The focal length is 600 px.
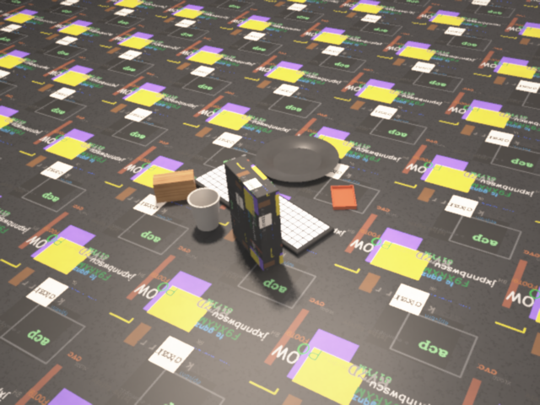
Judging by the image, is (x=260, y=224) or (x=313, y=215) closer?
(x=260, y=224)

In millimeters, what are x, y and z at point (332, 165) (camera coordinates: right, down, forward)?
(178, -105, 1707)

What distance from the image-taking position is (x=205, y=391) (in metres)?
1.152

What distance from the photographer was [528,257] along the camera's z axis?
4.551 feet

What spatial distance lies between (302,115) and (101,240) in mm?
802

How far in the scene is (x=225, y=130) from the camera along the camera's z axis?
6.321 ft

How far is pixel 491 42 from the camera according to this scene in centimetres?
233.9

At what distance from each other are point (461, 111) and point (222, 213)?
883mm

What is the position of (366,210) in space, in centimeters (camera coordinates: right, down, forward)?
(25.3, 2.1, 156.0)

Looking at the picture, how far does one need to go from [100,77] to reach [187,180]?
3.018ft

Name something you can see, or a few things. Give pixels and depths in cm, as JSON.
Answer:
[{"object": "tray", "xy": [342, 197], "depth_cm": 160.4}, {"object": "box", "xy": [255, 212], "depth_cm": 131.2}]

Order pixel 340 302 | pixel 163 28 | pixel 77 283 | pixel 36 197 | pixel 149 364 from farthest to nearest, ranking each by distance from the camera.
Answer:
1. pixel 163 28
2. pixel 36 197
3. pixel 77 283
4. pixel 340 302
5. pixel 149 364

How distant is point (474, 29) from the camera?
2446 millimetres

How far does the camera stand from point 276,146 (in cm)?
181.1

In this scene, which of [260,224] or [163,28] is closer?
[260,224]

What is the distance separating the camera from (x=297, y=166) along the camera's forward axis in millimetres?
1732

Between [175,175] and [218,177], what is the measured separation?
12.8 centimetres

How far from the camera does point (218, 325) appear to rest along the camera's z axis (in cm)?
128.1
